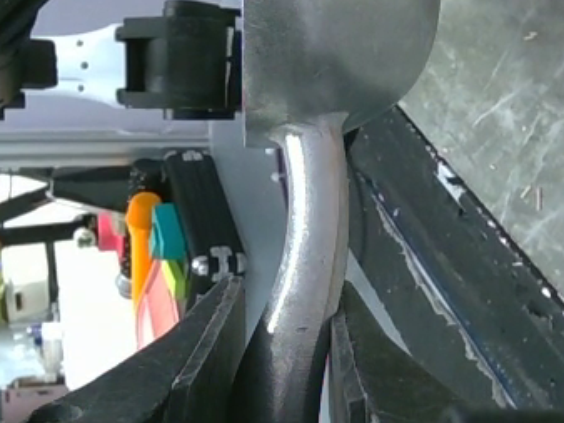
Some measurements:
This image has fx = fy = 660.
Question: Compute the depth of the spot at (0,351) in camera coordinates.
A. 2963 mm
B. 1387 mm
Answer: A.

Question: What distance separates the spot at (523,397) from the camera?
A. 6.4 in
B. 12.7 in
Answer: B.

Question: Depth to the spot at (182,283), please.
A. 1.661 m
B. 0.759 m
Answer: B.

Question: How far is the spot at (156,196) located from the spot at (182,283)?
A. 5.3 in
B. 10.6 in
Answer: A.

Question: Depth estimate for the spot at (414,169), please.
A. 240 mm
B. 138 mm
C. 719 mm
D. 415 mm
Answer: D.

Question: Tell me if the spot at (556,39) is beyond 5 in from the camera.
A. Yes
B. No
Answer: A.

